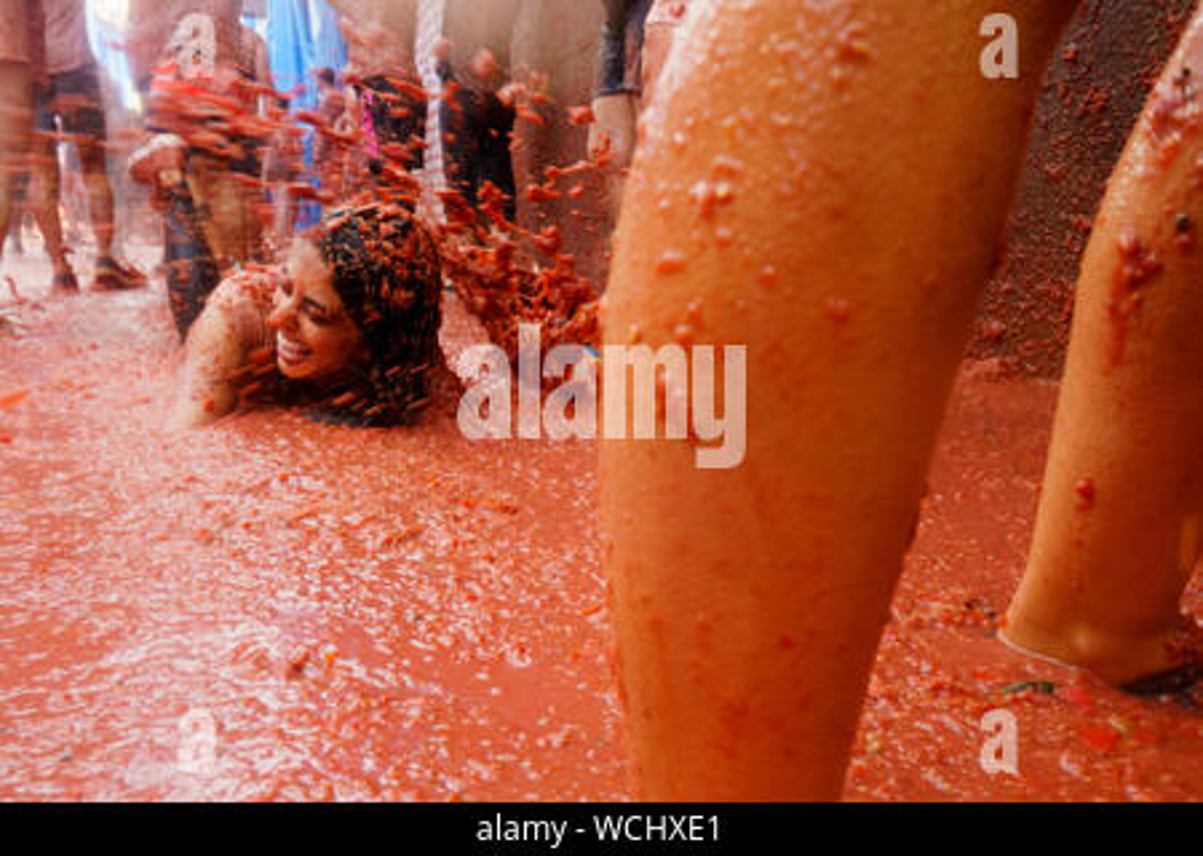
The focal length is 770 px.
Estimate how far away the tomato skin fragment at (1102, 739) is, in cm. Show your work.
Edges: (1080, 735), (1120, 739)
True span ~ 4.9 cm
Span in pixels = sqrt((1120 - 1080)**2 + (739 - 735)**2) = 40 px
Distance = focal length * true span / span in pixels = 770 * 4.9 / 40 = 94.3 cm
